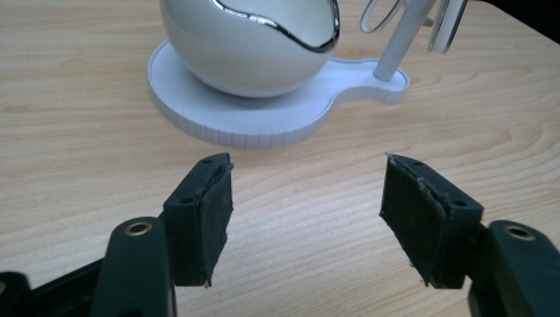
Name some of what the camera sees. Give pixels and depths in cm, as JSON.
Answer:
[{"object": "post", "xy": [399, 42], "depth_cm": 26.8}, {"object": "bowl", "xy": [247, 45], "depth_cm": 17.5}]

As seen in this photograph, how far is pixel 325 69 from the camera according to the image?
0.293m

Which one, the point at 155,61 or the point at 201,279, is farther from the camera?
the point at 155,61

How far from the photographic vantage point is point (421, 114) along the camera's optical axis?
29.4 centimetres

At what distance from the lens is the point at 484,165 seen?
0.260 m

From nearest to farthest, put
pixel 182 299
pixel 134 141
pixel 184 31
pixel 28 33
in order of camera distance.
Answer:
pixel 182 299
pixel 184 31
pixel 134 141
pixel 28 33

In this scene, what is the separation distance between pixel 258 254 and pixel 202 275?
100 millimetres

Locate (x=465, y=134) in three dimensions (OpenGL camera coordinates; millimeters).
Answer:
(185, 25, -285)

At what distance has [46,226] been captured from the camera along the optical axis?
16.0cm

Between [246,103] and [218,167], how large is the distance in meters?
0.153

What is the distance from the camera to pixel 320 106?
251 millimetres

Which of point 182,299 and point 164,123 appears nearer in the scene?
point 182,299

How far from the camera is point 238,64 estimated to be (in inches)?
7.27

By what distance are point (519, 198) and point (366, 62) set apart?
0.629 ft

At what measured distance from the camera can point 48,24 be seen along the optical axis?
10.98 inches

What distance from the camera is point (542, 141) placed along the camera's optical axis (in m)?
0.298

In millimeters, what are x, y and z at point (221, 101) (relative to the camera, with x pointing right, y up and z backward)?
(-48, 47, -233)

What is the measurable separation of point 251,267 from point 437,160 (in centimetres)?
19.0
